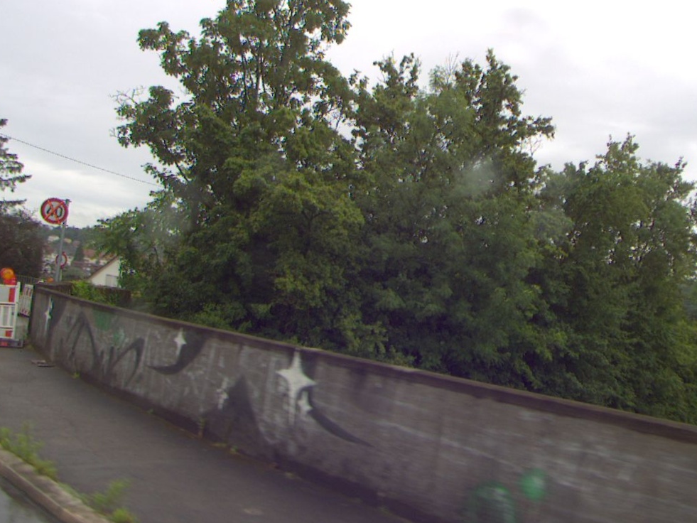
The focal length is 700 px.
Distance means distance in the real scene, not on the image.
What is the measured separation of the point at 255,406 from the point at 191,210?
686 inches

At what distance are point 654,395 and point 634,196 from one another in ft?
37.7

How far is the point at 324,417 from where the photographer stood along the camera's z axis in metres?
5.55

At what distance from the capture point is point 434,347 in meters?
21.3

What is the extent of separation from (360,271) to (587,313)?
1164 cm

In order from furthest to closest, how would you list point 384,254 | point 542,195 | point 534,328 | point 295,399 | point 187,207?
point 542,195, point 534,328, point 187,207, point 384,254, point 295,399

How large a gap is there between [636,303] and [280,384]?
2873cm

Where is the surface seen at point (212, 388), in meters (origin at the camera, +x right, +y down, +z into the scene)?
(-1.30, 1.19, 6.85)

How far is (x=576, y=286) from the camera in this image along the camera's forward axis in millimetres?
26938

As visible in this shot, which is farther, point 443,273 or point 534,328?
point 534,328

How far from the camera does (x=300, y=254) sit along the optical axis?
19.5 m

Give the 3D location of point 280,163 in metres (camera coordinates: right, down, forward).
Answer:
(-1.81, -2.55, 19.54)

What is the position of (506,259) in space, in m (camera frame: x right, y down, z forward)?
(4.91, -0.05, 21.37)

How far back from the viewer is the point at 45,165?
16884 millimetres

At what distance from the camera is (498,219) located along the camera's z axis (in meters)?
21.5

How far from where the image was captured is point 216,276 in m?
20.7

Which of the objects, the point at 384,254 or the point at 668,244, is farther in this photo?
the point at 668,244

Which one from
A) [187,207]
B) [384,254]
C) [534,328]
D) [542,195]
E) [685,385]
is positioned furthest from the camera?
[685,385]

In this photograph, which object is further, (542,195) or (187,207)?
(542,195)

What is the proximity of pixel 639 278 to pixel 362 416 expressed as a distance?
104 feet

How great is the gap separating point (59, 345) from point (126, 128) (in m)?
13.8

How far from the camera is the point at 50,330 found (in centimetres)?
1129

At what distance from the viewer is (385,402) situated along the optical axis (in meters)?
5.11
